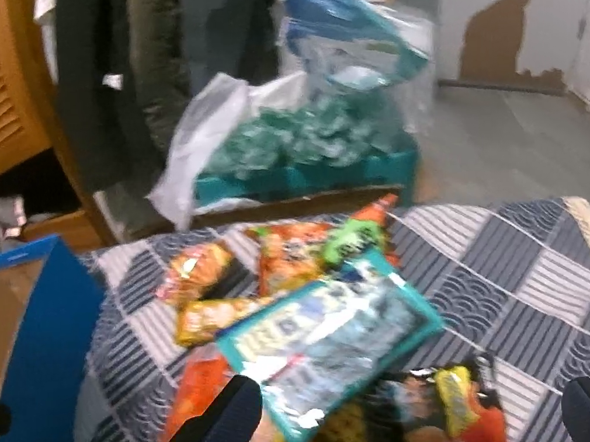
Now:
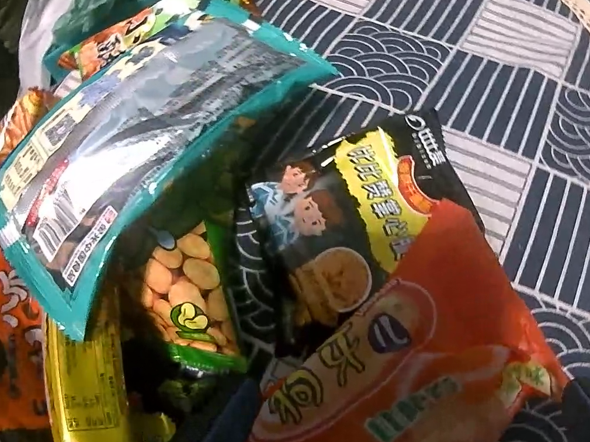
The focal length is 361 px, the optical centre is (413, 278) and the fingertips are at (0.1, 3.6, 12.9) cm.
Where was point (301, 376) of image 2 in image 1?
out of view
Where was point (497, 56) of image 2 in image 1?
[539, 306]
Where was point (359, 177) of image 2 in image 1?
[448, 391]
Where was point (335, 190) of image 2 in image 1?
[434, 396]
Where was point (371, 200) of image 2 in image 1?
[452, 404]
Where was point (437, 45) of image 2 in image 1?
[502, 293]
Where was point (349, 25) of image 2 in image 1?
[450, 268]
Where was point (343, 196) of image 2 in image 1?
[438, 400]
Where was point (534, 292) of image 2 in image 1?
out of view
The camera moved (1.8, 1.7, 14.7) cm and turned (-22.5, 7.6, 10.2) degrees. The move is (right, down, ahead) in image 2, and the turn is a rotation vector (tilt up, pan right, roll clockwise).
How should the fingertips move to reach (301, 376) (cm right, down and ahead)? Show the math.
Match in image 1: out of view, so can't triangulate
Estimated depth ≈ 11.2 cm
Right of the camera ≈ -3.7 cm
Down from the camera ≈ 3.2 cm
Offset = (right, down, depth) − fingertips = (-3.7, 3.2, 11.2) − (0.1, 3.6, 12.9) = (-3.8, -0.4, -1.7) cm
Between the fingers? maybe
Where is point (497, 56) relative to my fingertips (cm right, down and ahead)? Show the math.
Match in image 1: (539, 306)
Lens distortion: too large to triangulate
Estimated depth ≈ 20.1 cm
Right of the camera ≈ 5.6 cm
Down from the camera ≈ -14.7 cm
Offset = (right, down, depth) − fingertips = (5.6, -14.7, 20.1) − (0.1, 3.6, 12.9) = (5.5, -18.3, 7.2) cm
Between the fingers? no
